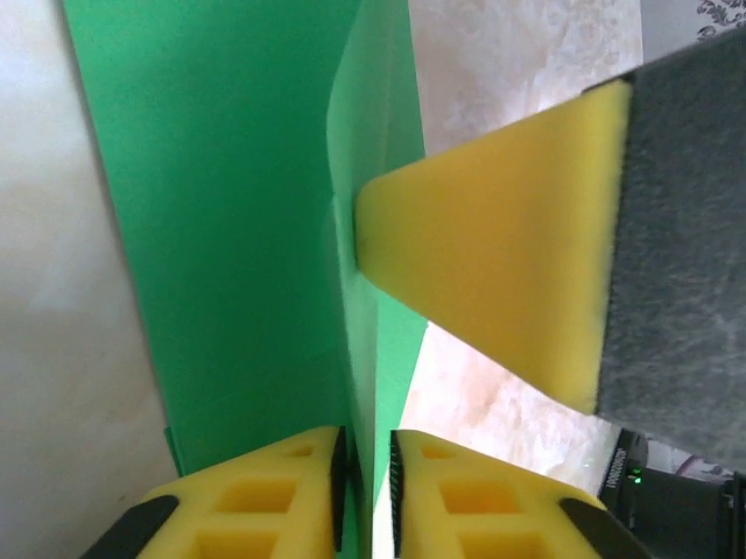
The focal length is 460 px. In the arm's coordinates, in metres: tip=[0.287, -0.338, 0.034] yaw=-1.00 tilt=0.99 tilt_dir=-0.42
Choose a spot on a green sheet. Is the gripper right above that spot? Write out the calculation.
Green sheet: pixel (245, 115)
Where the gripper would land: (367, 450)
Gap right in the image ≈ -0.018 m
Gap up in the image ≈ 0.068 m
Image right, in the arm's axes = (cos(yaw), sin(yaw)) = (cos(-1.00), sin(-1.00)) = (0.540, -0.841)
Image up, in the arm's axes = (-sin(yaw), cos(yaw)) = (0.841, 0.540)
Move = gap right * image right + gap up * image up = -0.018 * (0.540, -0.841) + 0.068 * (0.841, 0.540) = (0.047, 0.052) m
Goal = tip + move = (0.287, -0.338) + (0.047, 0.052) = (0.334, -0.286) m
Distance to move = sqrt(0.047^2 + 0.052^2) = 0.070 m
Lined up (within 0.02 m)? 0.070 >= 0.02, so no
